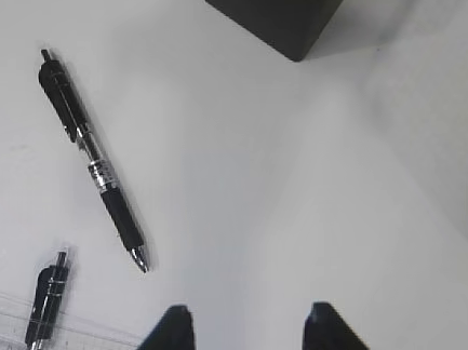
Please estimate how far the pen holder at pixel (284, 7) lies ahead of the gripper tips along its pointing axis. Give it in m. 0.178m
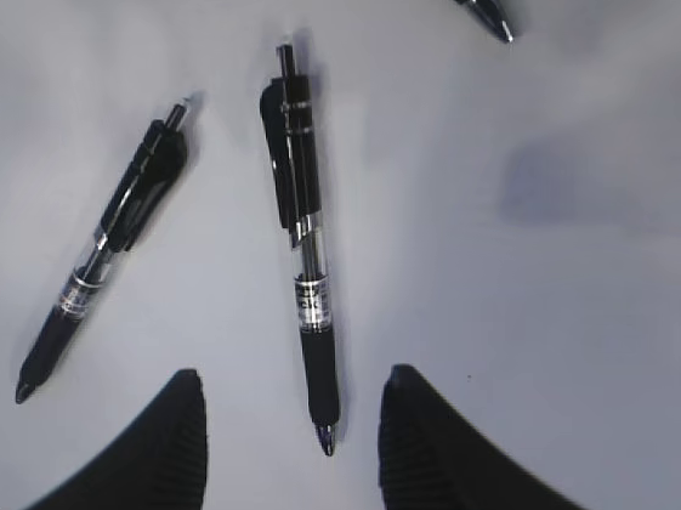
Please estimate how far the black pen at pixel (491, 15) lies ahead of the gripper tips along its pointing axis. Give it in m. 0.074m
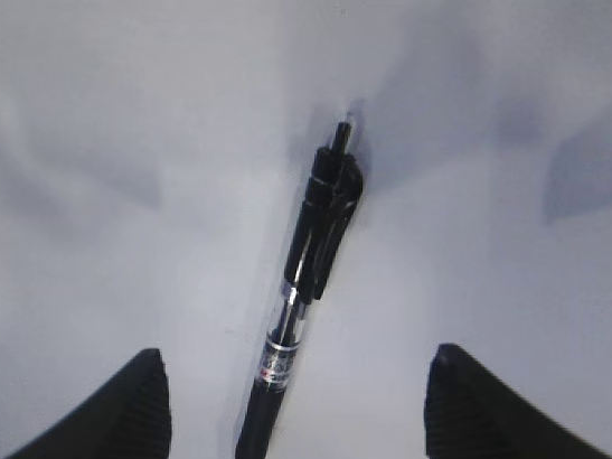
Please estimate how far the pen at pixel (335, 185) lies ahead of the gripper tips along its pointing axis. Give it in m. 0.052m
